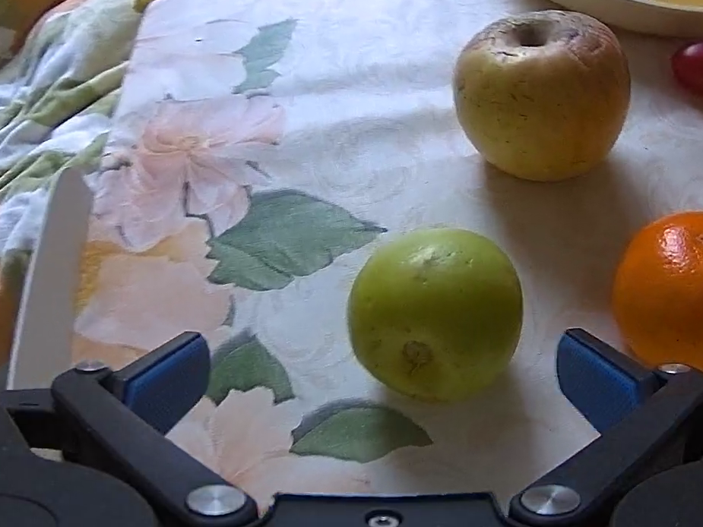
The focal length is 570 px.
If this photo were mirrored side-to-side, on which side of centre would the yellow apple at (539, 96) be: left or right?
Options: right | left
left
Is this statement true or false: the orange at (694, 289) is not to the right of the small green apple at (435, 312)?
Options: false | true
false
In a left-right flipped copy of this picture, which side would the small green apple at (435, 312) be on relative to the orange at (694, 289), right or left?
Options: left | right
right
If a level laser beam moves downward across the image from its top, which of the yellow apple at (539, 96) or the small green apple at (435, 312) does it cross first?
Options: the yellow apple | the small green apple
the yellow apple
